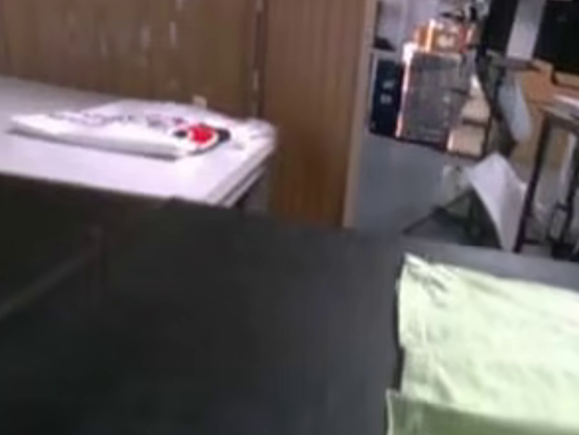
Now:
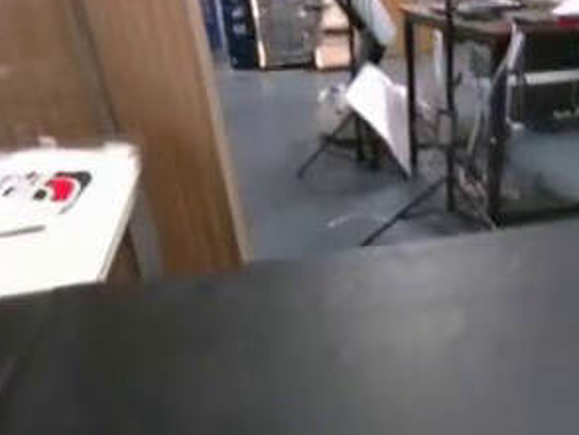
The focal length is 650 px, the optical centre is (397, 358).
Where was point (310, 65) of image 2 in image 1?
[440, 146]
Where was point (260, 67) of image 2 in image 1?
[395, 136]
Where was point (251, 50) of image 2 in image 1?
[391, 119]
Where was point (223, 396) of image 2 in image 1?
[304, 313]
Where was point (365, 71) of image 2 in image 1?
[492, 158]
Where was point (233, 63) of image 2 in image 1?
[371, 127]
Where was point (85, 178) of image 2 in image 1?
[224, 134]
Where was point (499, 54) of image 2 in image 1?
out of view
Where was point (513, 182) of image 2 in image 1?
out of view
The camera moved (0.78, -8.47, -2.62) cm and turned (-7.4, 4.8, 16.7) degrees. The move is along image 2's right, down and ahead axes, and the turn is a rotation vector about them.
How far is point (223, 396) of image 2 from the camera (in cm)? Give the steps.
Match in image 1: (304, 313)
Lens distortion: small
With the camera's turn undone = (304, 313) rotated by (7.4, -4.8, -16.7) degrees = (225, 265)
Disparity in y = 265 - 396 = -131 px
Pixels from centre = 265 - 358 = -93 px
Depth = (focal length × move down - pixels from centre × move ahead) / disparity = (650 × (-8.47) - (-93) × (-2.62)) / (-131) = (-5505.5 - 243.66) / (-131) = -5749.16 / (-131) = 43.9 cm
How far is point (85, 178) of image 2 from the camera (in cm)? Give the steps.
Match in image 1: (224, 134)
Lens distortion: small
With the camera's turn undone = (224, 134) rotated by (7.4, -4.8, -16.7) degrees = (79, 102)
Disparity in y = 102 - 178 = -76 px
Pixels from centre = 102 - 358 = -256 px
Depth = (focal length × move down - pixels from centre × move ahead) / disparity = (650 × (-8.47) - (-256) × (-2.62)) / (-76) = (-5505.5 - 670.72) / (-76) = -6176.22 / (-76) = 81.3 cm
